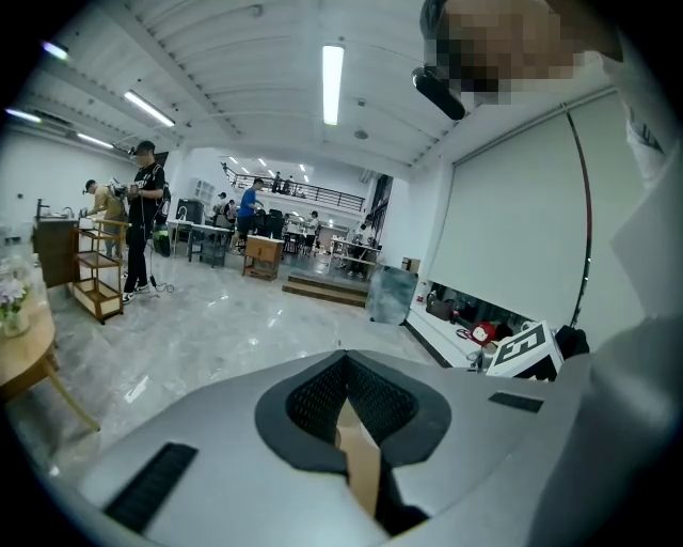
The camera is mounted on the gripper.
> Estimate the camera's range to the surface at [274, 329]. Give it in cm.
Somewhere near 141 centimeters.
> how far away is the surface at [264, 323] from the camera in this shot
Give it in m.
Looks like 1.45 meters.
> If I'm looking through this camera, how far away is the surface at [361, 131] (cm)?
173 centimeters or so.
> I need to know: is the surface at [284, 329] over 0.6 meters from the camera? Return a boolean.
true
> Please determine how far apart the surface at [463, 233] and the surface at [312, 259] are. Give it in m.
I'd say 3.77 meters.
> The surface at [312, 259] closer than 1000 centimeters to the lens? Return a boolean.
true
